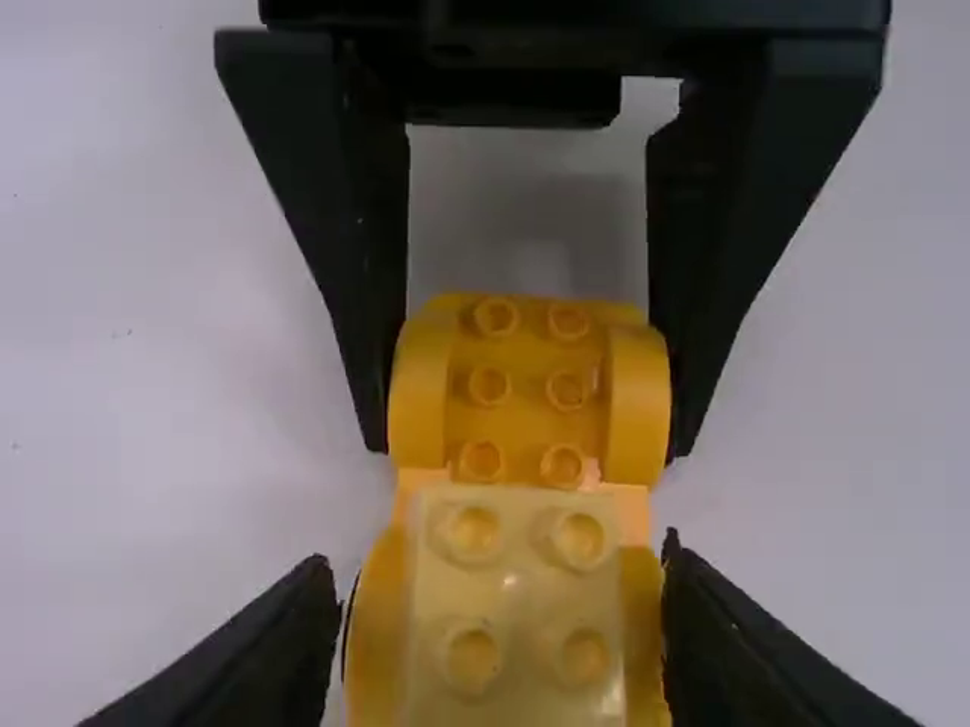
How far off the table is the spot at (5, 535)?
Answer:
~0.0 in
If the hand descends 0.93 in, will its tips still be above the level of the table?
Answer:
yes
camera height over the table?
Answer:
~5.5 in
